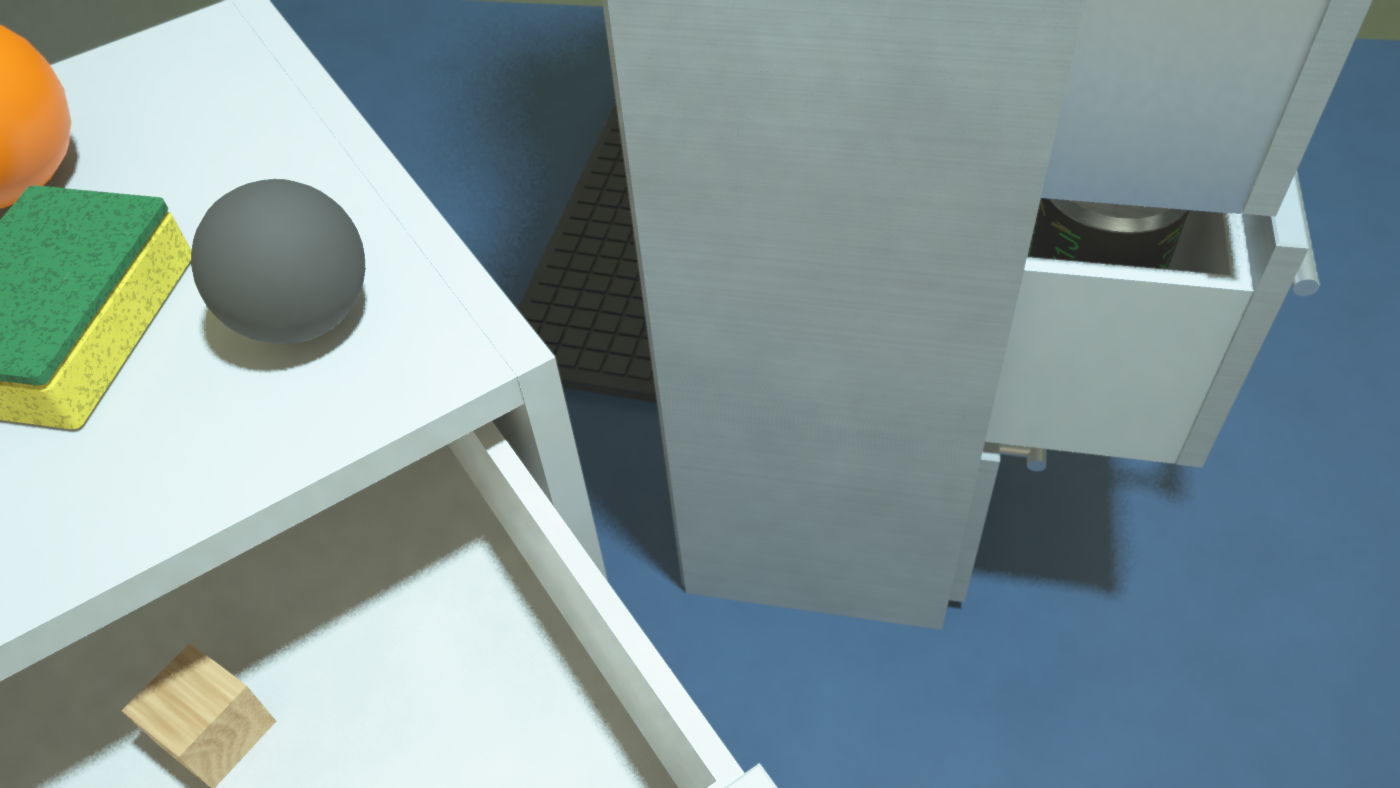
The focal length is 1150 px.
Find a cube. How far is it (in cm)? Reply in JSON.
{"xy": [200, 715], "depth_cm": 40.6}
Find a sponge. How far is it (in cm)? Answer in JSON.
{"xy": [78, 295], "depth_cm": 39.1}
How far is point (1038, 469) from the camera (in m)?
0.675
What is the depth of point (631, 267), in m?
0.893
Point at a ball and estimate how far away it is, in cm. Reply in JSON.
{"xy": [278, 261], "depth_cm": 37.2}
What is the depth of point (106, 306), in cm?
39.7
